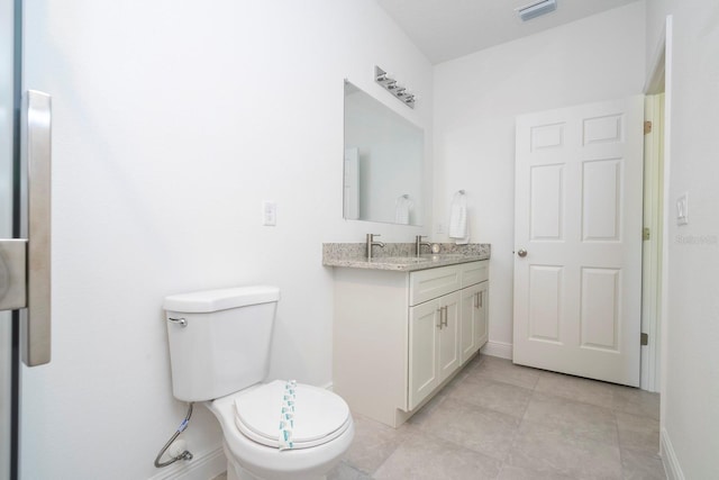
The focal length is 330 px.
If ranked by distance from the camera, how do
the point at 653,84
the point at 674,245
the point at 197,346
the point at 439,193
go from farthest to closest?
the point at 439,193, the point at 653,84, the point at 674,245, the point at 197,346

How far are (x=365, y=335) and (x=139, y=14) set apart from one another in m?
1.62

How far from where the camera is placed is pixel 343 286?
1.87 m

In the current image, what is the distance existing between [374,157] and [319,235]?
2.56 feet

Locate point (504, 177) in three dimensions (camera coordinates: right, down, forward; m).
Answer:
(1.17, -0.51, 2.65)

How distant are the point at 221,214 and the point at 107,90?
0.53 meters

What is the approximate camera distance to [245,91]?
1433mm

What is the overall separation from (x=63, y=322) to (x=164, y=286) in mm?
285

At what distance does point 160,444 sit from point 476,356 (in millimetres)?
2263

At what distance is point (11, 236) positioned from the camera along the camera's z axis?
41 cm

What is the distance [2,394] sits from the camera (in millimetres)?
431

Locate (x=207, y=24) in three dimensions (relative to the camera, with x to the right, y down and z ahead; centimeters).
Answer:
(-60, -84, 129)

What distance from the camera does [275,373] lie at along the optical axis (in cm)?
159

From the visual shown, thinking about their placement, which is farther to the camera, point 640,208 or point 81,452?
point 640,208

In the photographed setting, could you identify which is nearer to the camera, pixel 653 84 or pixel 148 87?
pixel 148 87

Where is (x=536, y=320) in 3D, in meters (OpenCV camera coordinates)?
(1.31, 0.60, 2.44)

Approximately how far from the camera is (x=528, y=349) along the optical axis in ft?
8.05

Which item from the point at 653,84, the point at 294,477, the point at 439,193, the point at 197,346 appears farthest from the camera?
the point at 439,193

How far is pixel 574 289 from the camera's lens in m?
2.32

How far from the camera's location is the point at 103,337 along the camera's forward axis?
1.03 m

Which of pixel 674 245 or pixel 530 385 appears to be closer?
pixel 674 245

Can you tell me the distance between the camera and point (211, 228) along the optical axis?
1.31m

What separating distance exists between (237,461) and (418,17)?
9.02 feet
